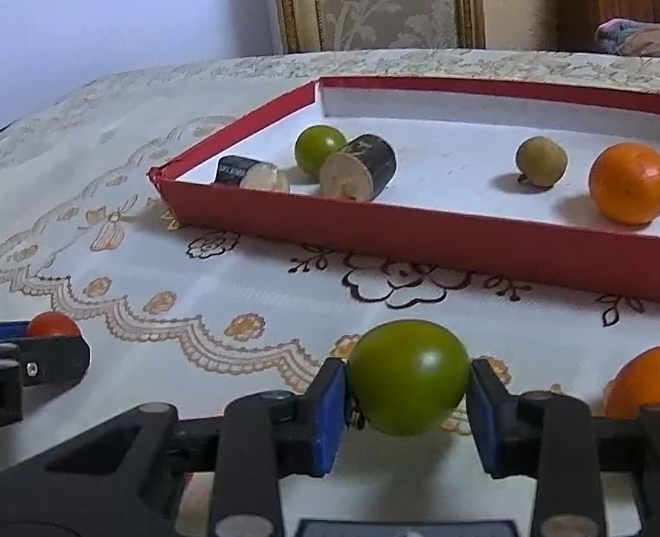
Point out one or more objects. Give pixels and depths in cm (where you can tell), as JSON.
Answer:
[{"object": "green tomato", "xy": [408, 375], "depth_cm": 13.2}, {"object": "green fruit", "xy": [321, 149]}, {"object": "red tray", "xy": [460, 248], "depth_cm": 24.2}]

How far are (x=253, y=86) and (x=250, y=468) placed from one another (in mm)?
574

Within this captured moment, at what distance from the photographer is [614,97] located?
338 mm

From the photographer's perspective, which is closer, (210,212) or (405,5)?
(210,212)

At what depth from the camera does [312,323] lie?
24.1cm

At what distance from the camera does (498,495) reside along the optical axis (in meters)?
0.155

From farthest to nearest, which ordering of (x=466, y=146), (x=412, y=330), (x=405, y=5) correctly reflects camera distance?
(x=405, y=5) > (x=466, y=146) > (x=412, y=330)

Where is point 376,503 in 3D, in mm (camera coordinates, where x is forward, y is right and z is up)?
(162, 13, -73)

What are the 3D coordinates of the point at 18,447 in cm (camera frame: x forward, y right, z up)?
(20.0, -13.4, -7.6)

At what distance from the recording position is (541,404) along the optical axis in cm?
9.5

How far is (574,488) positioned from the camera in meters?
0.064

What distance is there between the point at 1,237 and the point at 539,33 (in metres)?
1.175

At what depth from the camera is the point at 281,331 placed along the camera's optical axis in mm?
240

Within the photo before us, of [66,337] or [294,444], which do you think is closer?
[294,444]

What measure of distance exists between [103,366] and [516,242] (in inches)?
7.56

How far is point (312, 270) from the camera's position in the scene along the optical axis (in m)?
0.277

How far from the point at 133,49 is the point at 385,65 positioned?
60.6 centimetres

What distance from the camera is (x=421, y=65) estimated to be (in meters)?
0.580
